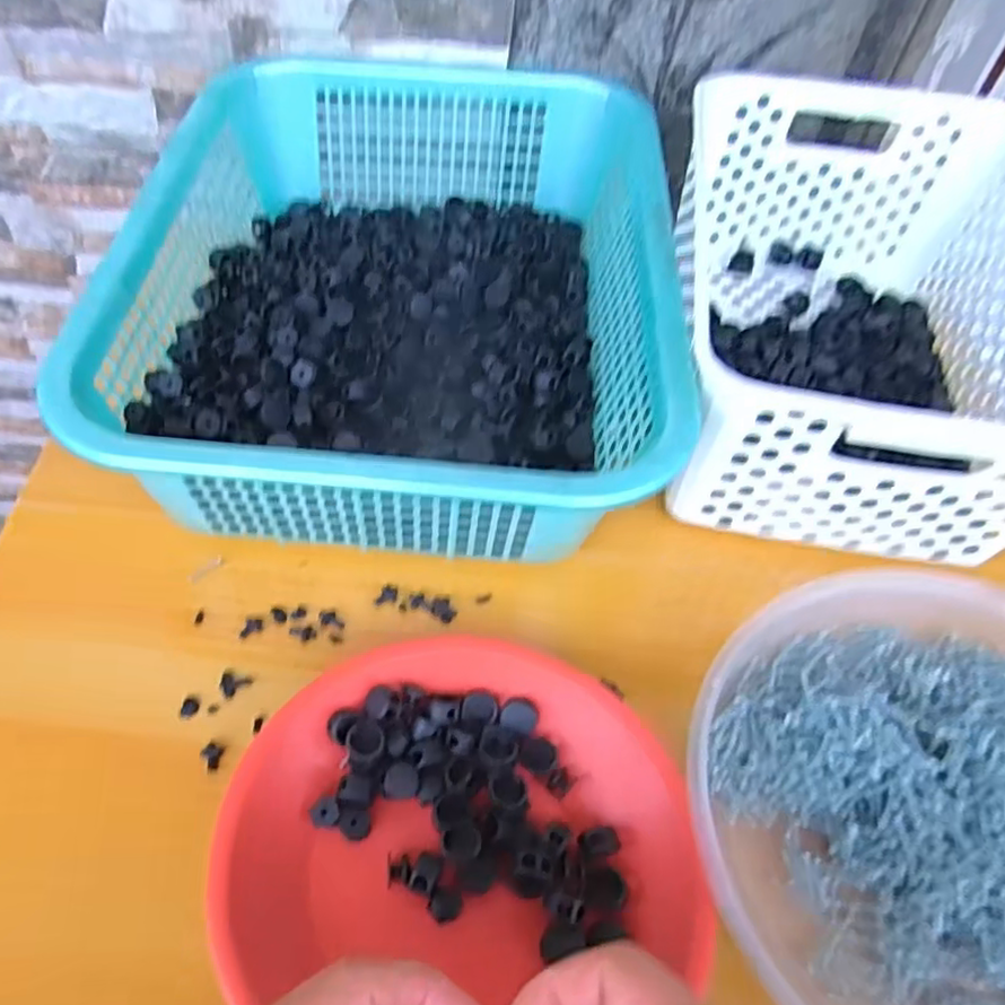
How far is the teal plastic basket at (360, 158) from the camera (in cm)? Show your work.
Endpoints: (35, 390), (701, 394)
Real size ≈ 40.1 cm
Apparent size = sqrt((701 - 35)^2 + (394 - 390)^2) = 666 px
Focal length ≈ 730 px
Distance = focal length * real size / apparent size = 730 * 40.1 / 666 = 44.0 cm
